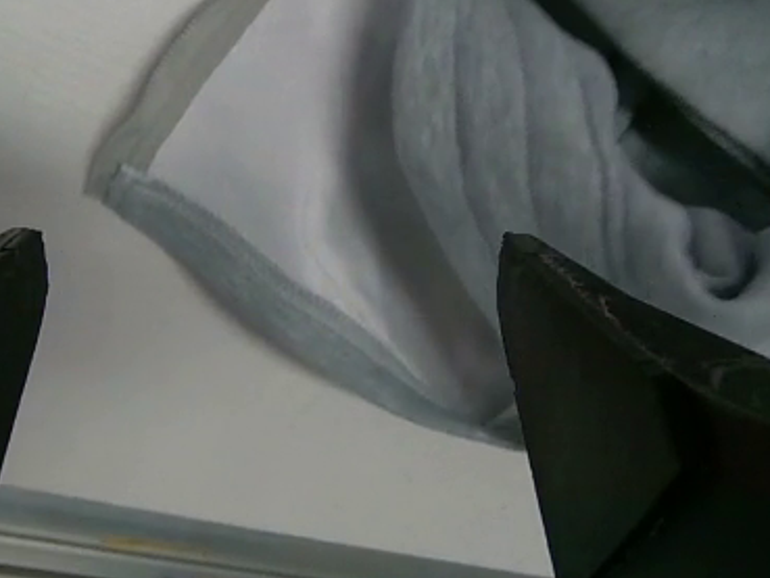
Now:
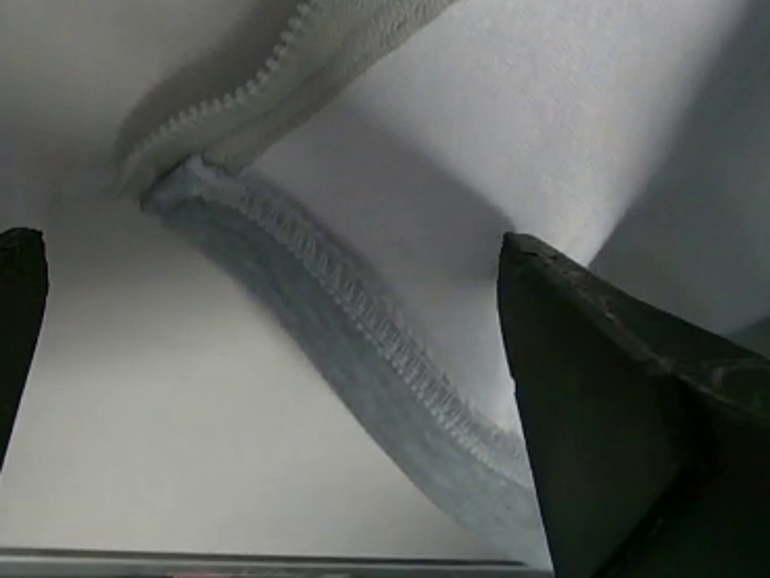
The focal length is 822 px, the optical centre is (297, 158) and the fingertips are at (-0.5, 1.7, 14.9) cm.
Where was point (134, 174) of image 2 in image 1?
[97, 179]
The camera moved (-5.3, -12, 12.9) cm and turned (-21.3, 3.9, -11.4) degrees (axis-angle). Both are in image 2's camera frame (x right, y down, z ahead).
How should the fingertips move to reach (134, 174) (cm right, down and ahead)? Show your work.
Match in image 1: (97, 179)
Lens distortion: small
Without the rotation = (97, 179) rotated by (21.3, -3.9, 11.4) degrees = (52, -191)
Shift in y = -191 − 174 = -365 px
Pixels from centre = -191 − 158 = -349 px
Depth = (focal length × move down − pixels from centre × move ahead) ÷ shift = (822 × (-12) − (-349) × 12.9) ÷ (-365) = (-9864 − (-4502.1)) ÷ (-365) = -5361.9 ÷ (-365) = 14.7 cm
Right of the camera = (x − centre x) × depth ÷ focal length = (134 − 297) × 14.7 ÷ 822 = -2.9 cm
Down from the camera = (y − centre y) × depth ÷ focal length = (174 − 158) × 14.7 ÷ 822 = 0.3 cm
Offset = (right, down, depth) − fingertips = (-2.9, 0.3, 14.7) − (-0.5, 1.7, 14.9) = (-2.4, -1.4, -0.2) cm
Would closing now pinch that exact spot? maybe
